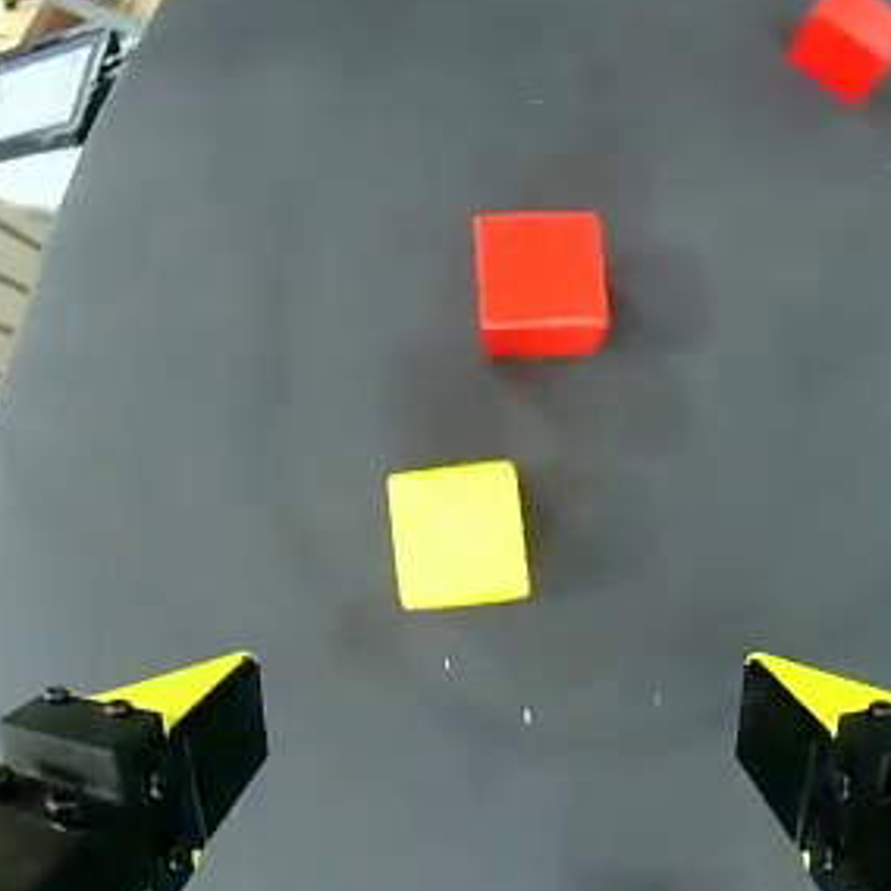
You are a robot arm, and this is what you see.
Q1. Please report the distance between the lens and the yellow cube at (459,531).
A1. 5.8in

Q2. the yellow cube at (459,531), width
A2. 1.2in

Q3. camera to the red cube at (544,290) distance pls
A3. 6.1in

